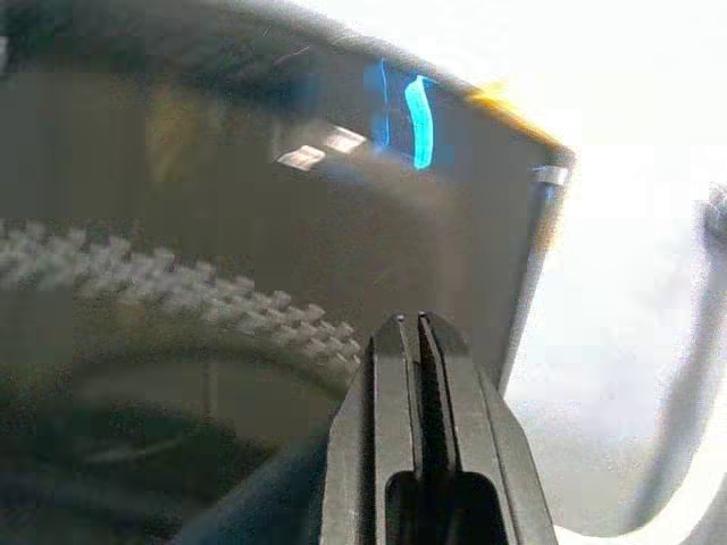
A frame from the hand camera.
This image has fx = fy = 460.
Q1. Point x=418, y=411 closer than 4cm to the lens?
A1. No

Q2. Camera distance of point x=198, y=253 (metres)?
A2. Approximately 0.286m

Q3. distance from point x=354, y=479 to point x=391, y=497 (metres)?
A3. Approximately 0.006m

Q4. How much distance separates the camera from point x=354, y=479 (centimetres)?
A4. Approximately 6.6cm

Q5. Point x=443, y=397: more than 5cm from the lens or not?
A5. Yes

